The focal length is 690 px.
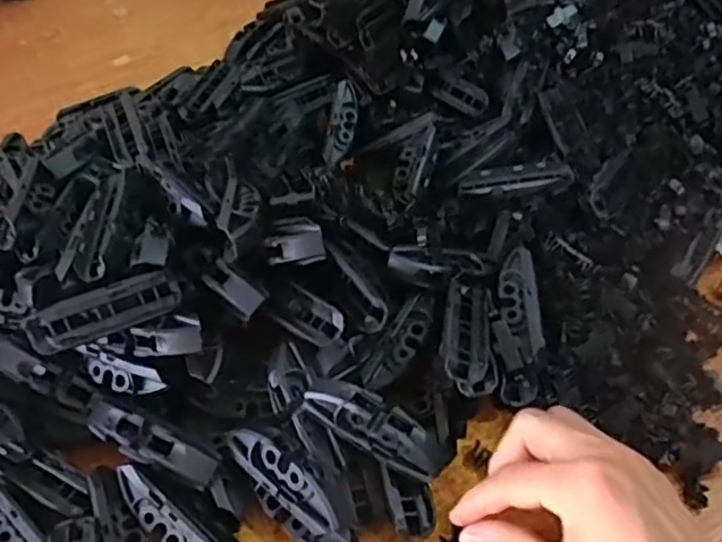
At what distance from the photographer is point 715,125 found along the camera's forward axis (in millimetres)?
479

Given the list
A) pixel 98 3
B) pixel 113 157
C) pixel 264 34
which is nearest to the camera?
pixel 113 157

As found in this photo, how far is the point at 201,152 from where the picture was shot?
0.495m

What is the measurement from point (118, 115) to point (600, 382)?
34.1 cm

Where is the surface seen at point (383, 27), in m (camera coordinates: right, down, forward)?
(0.018, -0.193, 0.552)

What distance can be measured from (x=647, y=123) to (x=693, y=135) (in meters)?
0.033

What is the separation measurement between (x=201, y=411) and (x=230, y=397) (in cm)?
1.7

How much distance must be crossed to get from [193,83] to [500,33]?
243mm

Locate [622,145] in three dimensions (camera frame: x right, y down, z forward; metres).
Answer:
(0.169, -0.081, 0.449)

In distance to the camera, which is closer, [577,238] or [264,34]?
[577,238]

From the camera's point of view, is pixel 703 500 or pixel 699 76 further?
pixel 699 76

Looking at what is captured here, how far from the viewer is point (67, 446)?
1.236 feet

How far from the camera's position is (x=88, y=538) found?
1.032 ft

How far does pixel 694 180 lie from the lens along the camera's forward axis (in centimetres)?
44.1

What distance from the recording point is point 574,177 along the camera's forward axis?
44.1 centimetres

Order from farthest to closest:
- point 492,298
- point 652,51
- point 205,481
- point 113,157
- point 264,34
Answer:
point 264,34, point 652,51, point 113,157, point 492,298, point 205,481

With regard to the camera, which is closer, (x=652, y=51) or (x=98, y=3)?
(x=652, y=51)

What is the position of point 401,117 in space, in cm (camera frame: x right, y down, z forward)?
(3.2, -11.9, 53.8)

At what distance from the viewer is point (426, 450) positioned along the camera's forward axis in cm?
32.7

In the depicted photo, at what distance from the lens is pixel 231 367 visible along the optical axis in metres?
0.401

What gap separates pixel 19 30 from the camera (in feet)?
2.389

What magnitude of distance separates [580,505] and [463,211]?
248 mm

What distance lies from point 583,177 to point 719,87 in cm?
14.7
